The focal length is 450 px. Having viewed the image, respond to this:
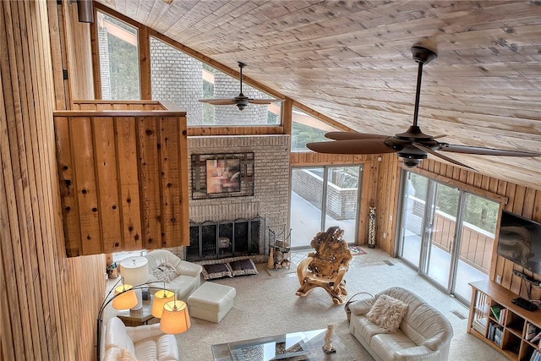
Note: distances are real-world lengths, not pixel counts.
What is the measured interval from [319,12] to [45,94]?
175 centimetres

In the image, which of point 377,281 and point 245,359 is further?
point 377,281

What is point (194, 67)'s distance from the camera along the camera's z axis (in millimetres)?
8508

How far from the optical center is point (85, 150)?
2.98 m

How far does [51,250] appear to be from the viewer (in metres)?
2.47

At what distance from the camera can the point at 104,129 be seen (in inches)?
118

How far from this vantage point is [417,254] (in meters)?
9.23

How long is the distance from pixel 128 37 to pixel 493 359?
26.1ft

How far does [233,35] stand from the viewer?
15.9 feet

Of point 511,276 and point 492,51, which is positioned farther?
point 511,276

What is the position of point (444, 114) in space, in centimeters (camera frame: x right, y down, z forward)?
(167, -63, 428)

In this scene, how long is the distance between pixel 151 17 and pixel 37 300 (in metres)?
5.24

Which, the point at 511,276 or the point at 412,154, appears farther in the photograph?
the point at 511,276

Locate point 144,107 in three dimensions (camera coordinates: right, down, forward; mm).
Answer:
(-1396, -808, 4957)

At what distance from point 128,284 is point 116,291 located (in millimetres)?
774

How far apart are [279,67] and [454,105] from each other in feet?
8.48

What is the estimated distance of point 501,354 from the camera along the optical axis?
6.39 metres

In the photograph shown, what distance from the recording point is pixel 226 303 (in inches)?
277

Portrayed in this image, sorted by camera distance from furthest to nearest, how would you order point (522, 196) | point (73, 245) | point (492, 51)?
point (522, 196)
point (73, 245)
point (492, 51)

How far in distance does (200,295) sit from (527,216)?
199 inches

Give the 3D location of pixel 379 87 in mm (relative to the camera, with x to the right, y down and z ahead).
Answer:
(1068, -908, 4352)

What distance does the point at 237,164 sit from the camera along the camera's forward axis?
885cm

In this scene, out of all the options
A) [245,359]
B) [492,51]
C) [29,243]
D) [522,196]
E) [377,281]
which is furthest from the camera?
[377,281]
